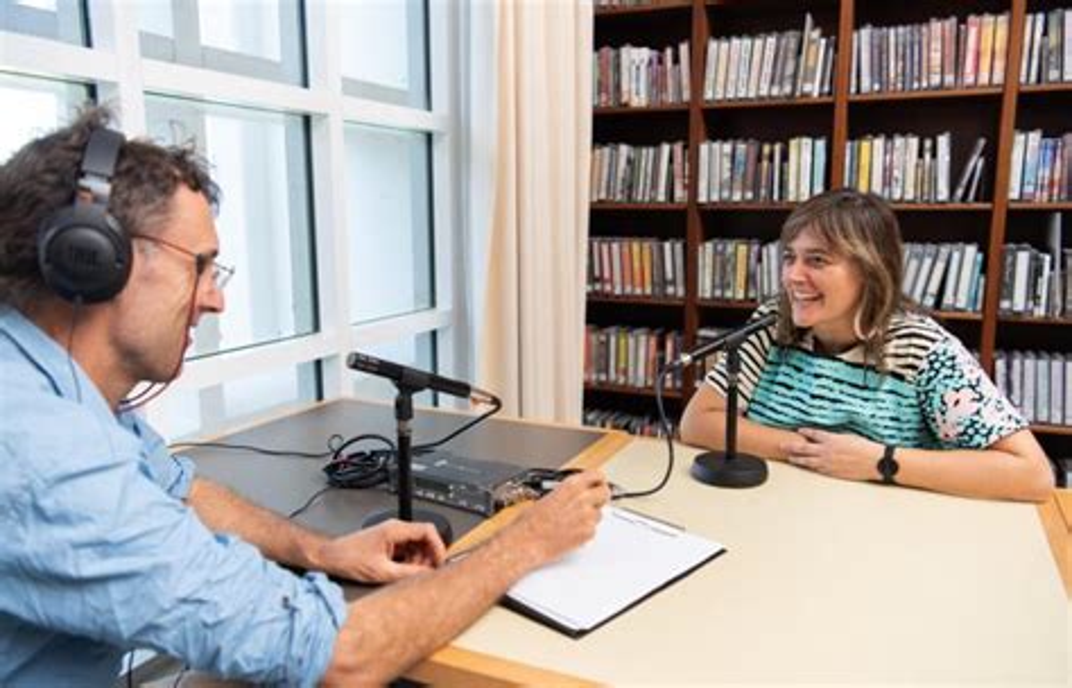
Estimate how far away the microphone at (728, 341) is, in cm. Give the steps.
Edge pixels: (667, 368), (777, 315)
True size across the line of sight ≈ 21.0 cm
Size in the image = √((777 − 667)² + (368 − 315)²) = 122 px
Focal length ≈ 820 px
Depth = focal length × true size / size in the image = 820 × 21.0 / 122 = 141.1 cm
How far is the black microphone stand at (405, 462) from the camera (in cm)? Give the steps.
Edge pixels: (405, 386), (369, 526)
True size across the line of sight ≈ 20.7 cm
Size in the image = √((405 − 369)² + (526 − 386)²) = 145 px
Depth = focal length × true size / size in the image = 820 × 20.7 / 145 = 117.1 cm
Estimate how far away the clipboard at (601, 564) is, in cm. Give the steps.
Edge pixels: (503, 602), (725, 549)
True size across the line of sight ≈ 29.5 cm
Size in the image = √((725 − 503)² + (602 − 549)²) = 228 px
Depth = focal length × true size / size in the image = 820 × 29.5 / 228 = 106.1 cm
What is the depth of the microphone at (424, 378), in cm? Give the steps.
Edge pixels: (346, 362), (499, 405)
True size across the line of sight ≈ 22.4 cm
Size in the image = √((499 − 346)² + (405 − 362)²) = 159 px
Depth = focal length × true size / size in the image = 820 × 22.4 / 159 = 115.5 cm
